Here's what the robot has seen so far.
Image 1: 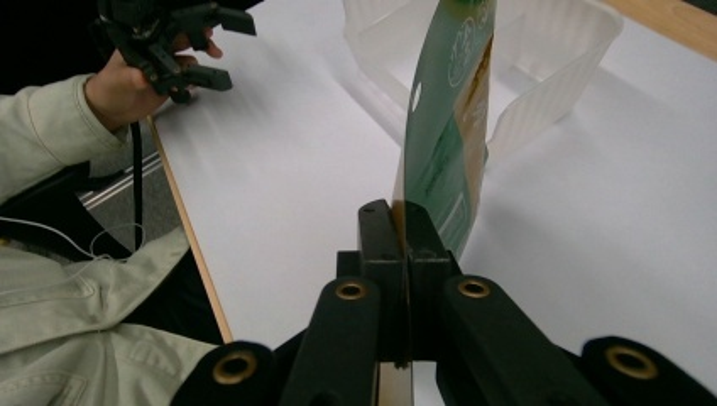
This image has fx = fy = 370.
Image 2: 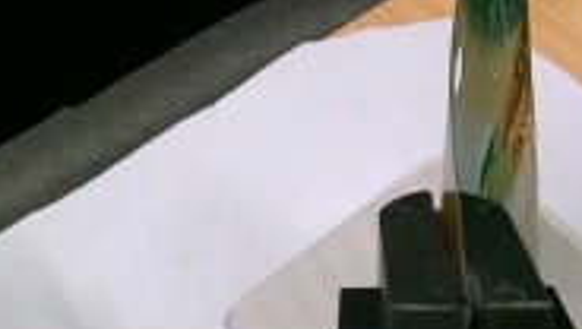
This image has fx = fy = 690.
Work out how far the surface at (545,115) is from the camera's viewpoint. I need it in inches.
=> 15.6 inches from the camera.
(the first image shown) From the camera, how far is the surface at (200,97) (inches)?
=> About 18.9 inches.
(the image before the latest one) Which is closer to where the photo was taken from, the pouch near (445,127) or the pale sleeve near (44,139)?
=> The pouch, I think.
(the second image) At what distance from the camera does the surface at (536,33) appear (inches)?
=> 18.1 inches, roughly.
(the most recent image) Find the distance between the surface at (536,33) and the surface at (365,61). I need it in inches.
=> About 4.7 inches, straight-line.
